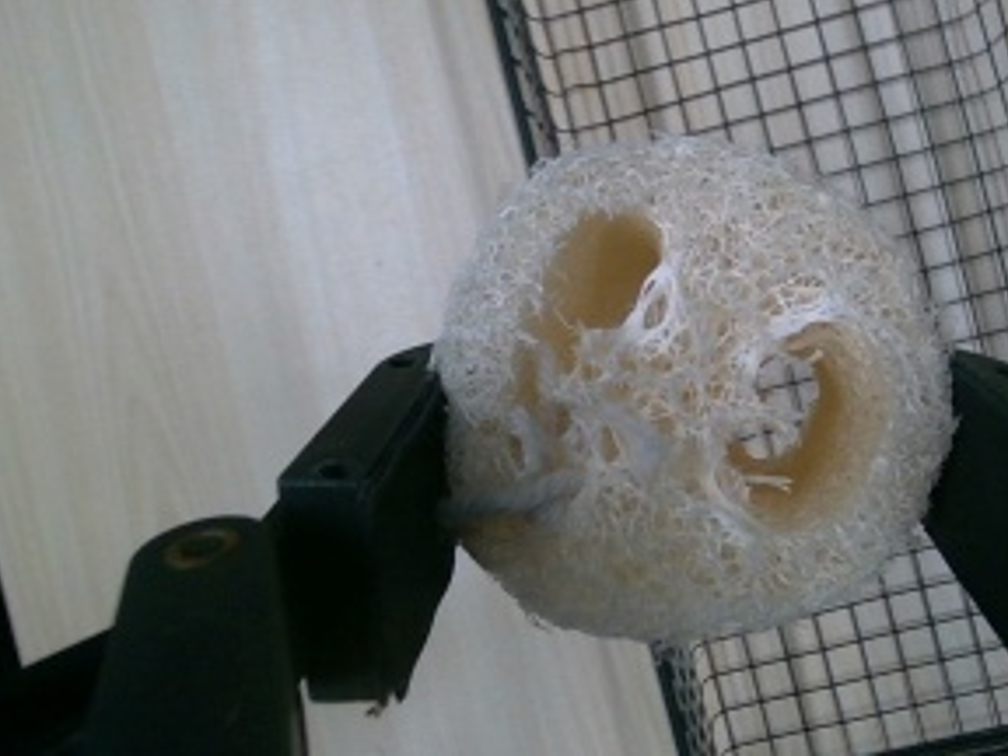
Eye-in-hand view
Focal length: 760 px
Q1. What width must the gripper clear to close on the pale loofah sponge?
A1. About 5.1 centimetres

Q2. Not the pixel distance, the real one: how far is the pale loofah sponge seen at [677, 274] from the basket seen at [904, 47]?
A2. About 22.0 centimetres

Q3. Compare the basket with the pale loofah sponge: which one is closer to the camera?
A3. The pale loofah sponge

